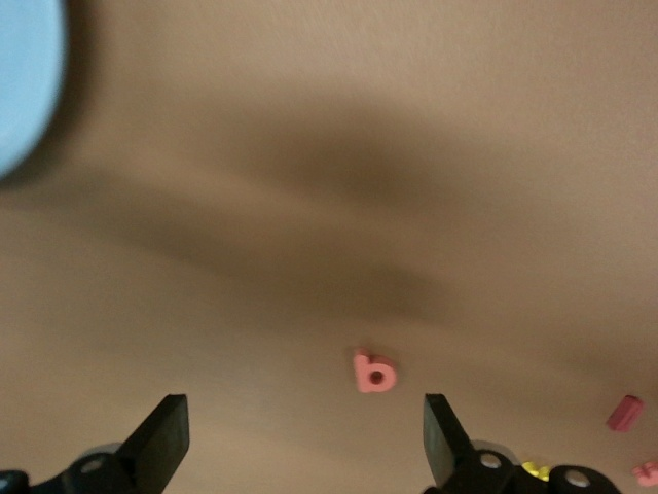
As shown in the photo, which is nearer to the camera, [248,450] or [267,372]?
[267,372]

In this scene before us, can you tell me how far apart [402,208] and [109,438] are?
0.283 meters

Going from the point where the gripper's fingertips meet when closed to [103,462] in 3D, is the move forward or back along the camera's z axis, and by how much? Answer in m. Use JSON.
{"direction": "back", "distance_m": 0.060}

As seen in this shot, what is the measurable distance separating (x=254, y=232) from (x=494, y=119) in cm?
13.9

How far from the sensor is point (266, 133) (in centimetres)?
20.4

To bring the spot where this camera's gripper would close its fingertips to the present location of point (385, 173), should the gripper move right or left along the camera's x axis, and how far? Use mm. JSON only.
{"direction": "right", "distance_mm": 38}

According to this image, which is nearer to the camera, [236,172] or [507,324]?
[236,172]

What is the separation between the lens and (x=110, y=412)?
11.51 inches

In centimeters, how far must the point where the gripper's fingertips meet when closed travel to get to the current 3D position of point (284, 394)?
12.2

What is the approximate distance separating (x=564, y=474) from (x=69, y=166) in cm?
25.3

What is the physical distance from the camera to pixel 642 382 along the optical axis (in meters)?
0.262

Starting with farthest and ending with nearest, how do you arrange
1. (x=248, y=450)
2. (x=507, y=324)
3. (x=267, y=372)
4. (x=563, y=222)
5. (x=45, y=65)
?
(x=248, y=450)
(x=267, y=372)
(x=507, y=324)
(x=563, y=222)
(x=45, y=65)

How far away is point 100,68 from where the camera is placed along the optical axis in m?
0.192

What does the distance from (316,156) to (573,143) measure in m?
0.131

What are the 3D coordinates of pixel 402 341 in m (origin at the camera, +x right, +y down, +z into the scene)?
(0.045, 0.057, 0.255)

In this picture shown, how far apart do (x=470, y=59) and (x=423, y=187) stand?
64mm

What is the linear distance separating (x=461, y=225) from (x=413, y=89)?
0.077 m

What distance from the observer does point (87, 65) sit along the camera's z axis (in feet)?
0.626

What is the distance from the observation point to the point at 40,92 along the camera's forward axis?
7.04 inches

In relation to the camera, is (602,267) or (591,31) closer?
(591,31)

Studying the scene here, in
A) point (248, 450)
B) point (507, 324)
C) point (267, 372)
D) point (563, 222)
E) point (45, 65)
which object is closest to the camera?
point (45, 65)

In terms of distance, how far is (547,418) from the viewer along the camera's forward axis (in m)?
0.278

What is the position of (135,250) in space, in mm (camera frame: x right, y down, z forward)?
(-117, -1, 235)

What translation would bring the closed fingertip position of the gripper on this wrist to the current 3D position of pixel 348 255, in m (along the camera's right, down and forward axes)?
(0.019, -0.060, 0.067)

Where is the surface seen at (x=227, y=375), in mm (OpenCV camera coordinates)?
(-72, 85, 273)

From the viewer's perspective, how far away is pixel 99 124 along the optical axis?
20.4 cm

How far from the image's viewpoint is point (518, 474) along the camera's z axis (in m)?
0.100
